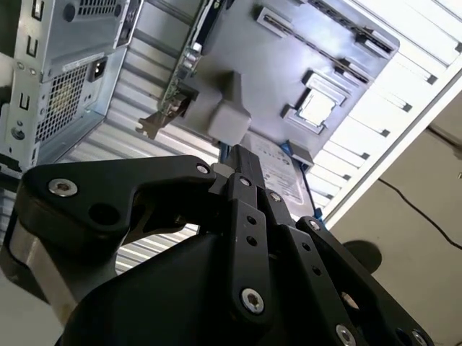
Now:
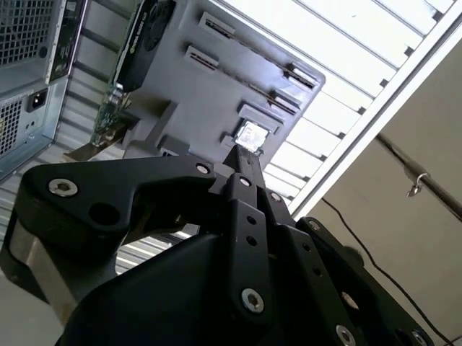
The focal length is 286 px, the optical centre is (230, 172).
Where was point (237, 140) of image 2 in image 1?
[300, 114]
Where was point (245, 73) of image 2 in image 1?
[317, 39]
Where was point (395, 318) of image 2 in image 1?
on the gripper
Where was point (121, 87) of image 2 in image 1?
[199, 48]
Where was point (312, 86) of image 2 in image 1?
[390, 50]
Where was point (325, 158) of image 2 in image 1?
[387, 133]
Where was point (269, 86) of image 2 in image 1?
[338, 54]
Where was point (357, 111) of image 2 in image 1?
[427, 80]
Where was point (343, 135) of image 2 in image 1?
[410, 107]
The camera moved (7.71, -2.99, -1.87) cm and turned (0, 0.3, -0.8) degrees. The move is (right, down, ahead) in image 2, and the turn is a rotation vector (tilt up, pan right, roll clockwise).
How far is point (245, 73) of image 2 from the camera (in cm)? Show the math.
In image 1: (317, 39)
Lens distortion: small
Corrected for the turn = (317, 39) rotated by (0, -0.3, 0.8) degrees = (317, 40)
Shift in x = 317 − 245 = 72 px
Pixels from centre = 317 − 230 = 87 px
Depth = (focal length × move right − pixels from centre × move ahead) / shift = (286 × 7.71 − 87 × (-1.87)) / 72 = (2205.06 − (-162.69)) / 72 = 2367.75 / 72 = 32.9 cm
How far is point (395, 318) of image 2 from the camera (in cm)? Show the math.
In image 1: it moves with the camera, so can't triangulate
Depth ≈ 8.2 cm
